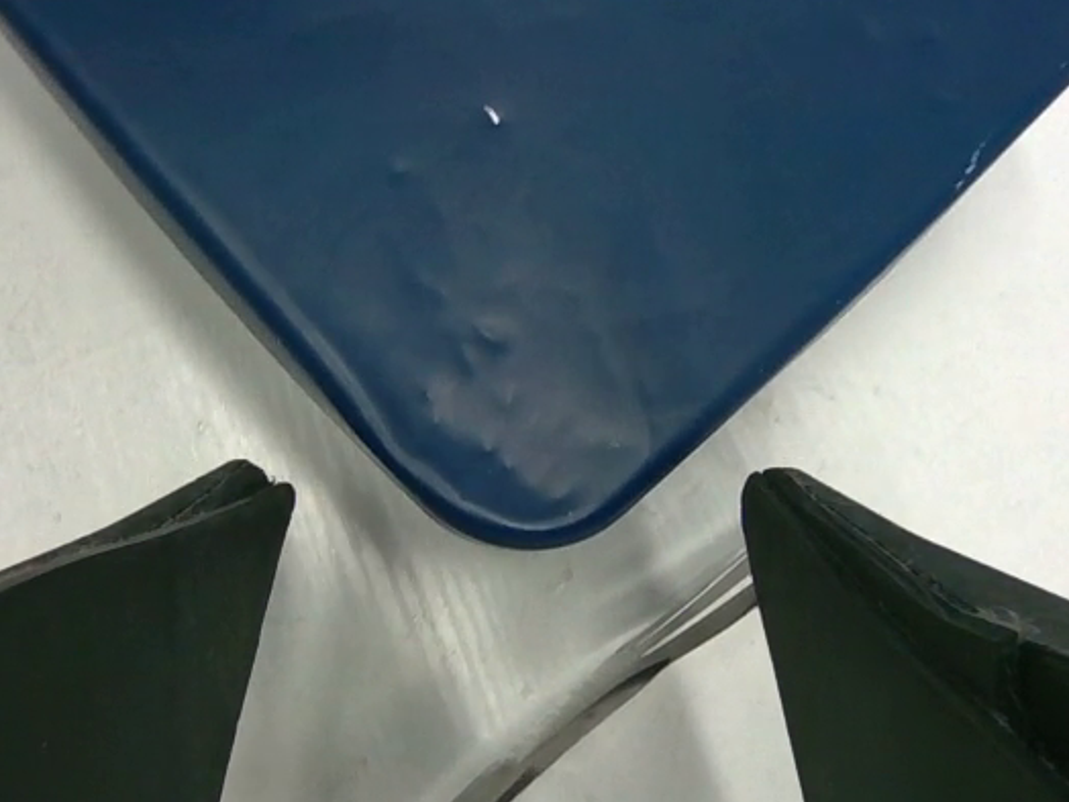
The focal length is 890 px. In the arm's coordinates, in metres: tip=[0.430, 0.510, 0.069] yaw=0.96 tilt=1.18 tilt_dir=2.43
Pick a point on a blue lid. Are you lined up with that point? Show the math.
Blue lid: pixel (543, 131)
Going straight down, the gripper lands at: (509, 484)
Gap right in the image ~ 0.002 m
Gap up in the image ~ 0.059 m
Image right, in the arm's axes = (cos(yaw), sin(yaw)) = (cos(0.96), sin(0.96)) = (0.574, 0.819)
Image up, in the arm's axes = (-sin(yaw), cos(yaw)) = (-0.819, 0.574)
Move = gap right * image right + gap up * image up = 0.002 * (0.574, 0.819) + 0.059 * (-0.819, 0.574) = (-0.047, 0.036) m
Goal = tip + move = (0.430, 0.510) + (-0.047, 0.036) = (0.383, 0.546) m
Distance to move = sqrt((-0.047)**2 + 0.036**2) = 0.059 m
Lined up (within 0.02 m)? 0.059 >= 0.02, so no
